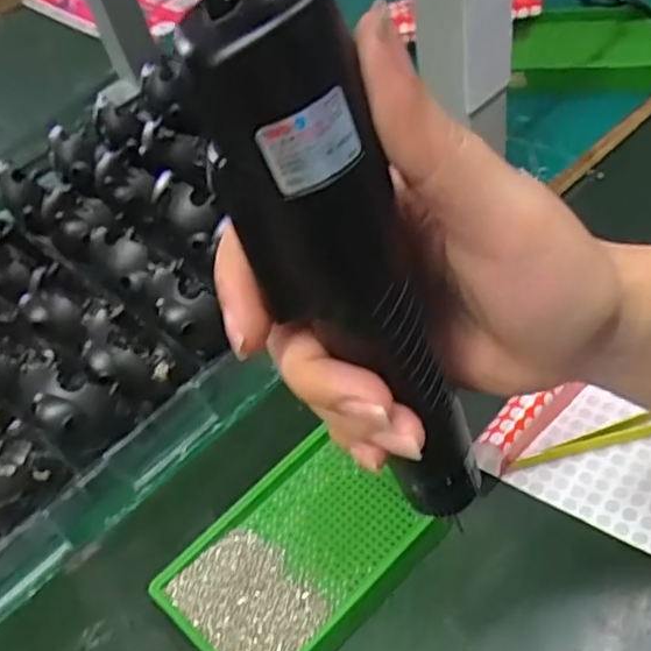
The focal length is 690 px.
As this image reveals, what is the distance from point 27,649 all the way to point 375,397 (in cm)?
29.1

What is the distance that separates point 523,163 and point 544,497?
0.28m

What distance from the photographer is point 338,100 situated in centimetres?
16.1

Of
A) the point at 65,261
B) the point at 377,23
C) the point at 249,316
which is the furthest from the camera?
the point at 65,261

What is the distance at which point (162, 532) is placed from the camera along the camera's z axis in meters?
0.40

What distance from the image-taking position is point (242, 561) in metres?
0.36

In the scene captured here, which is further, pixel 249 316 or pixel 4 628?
pixel 4 628

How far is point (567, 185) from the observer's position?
1.748 ft

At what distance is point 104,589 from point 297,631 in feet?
0.42

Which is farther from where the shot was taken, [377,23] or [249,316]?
[249,316]

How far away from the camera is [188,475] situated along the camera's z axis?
0.42m

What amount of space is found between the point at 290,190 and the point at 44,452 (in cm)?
35.2

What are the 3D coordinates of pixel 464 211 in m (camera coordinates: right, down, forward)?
(0.037, -0.029, 0.187)

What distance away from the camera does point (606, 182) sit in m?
0.54

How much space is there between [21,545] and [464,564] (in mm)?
268

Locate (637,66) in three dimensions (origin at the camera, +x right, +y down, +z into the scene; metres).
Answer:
(0.246, -0.199, 0.564)

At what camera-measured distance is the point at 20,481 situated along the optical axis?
39.3 cm

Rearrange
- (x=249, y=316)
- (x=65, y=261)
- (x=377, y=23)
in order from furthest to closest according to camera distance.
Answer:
(x=65, y=261) > (x=249, y=316) > (x=377, y=23)

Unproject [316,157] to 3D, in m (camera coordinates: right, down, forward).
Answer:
(-0.002, -0.037, 0.164)

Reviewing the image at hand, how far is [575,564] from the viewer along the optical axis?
35.1cm

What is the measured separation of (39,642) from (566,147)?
0.50 metres

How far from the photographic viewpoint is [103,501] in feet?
1.43

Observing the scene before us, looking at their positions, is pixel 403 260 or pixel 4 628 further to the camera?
pixel 4 628
